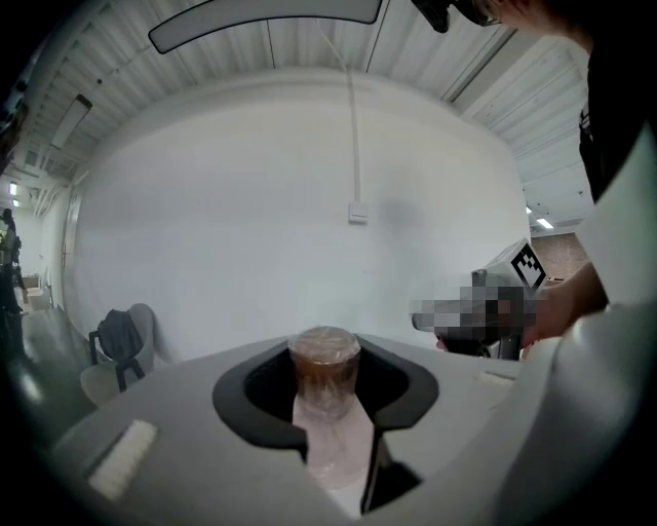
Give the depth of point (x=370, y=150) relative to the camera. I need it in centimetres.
~70.8 centimetres
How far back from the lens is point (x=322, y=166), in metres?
~0.686 metres
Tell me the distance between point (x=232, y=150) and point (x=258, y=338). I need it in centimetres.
~97.7 centimetres
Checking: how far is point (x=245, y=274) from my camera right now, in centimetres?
~65.2 centimetres
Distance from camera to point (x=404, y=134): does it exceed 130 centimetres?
Nope
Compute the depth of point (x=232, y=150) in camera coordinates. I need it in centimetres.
~64.8 centimetres
